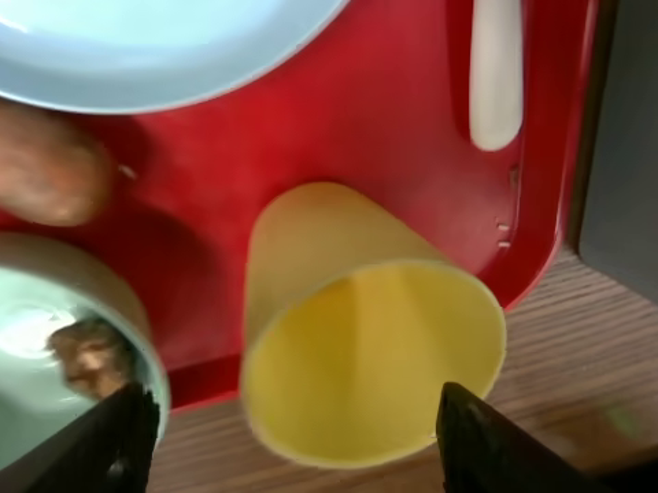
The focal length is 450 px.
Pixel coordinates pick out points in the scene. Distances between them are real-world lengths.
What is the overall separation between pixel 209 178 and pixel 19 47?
73 millimetres

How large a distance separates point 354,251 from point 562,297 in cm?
19.6

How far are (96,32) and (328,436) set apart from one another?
0.15m

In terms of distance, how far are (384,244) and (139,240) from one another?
4.44 inches

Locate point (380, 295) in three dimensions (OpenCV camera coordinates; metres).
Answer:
(0.019, 0.018, 0.166)

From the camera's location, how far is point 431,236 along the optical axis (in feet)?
0.69

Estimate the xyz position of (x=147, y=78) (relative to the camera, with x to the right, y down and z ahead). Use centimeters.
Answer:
(-5.8, -5.3, 13.7)

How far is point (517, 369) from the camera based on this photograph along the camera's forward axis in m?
0.28

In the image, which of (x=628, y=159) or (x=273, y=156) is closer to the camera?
(x=273, y=156)

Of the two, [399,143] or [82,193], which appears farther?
[399,143]

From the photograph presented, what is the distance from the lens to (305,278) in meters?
0.10

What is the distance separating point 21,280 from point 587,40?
230 millimetres

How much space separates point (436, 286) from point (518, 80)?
9.2cm

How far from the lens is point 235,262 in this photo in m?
0.19

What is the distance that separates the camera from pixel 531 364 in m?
0.28

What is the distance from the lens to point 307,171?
18.0 cm

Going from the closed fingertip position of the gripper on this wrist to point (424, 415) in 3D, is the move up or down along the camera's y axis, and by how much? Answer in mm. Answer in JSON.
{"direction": "down", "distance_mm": 19}

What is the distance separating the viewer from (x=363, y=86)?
0.17m

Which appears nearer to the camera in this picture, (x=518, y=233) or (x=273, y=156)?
(x=273, y=156)

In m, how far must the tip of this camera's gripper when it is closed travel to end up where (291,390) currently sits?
0.04

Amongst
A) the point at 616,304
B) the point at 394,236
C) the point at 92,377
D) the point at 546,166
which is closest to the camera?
the point at 394,236

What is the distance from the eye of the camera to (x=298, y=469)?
27.4 cm

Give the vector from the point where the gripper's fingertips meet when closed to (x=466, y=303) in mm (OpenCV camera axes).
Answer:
(47, -18, 36)

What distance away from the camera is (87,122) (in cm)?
15.0

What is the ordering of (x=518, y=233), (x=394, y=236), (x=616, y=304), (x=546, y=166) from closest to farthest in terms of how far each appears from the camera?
(x=394, y=236) < (x=546, y=166) < (x=518, y=233) < (x=616, y=304)

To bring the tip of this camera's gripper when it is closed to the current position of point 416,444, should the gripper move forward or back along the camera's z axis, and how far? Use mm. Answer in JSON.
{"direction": "forward", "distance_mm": 41}

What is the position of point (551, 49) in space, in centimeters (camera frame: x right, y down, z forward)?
(8.2, -7.3, 17.1)
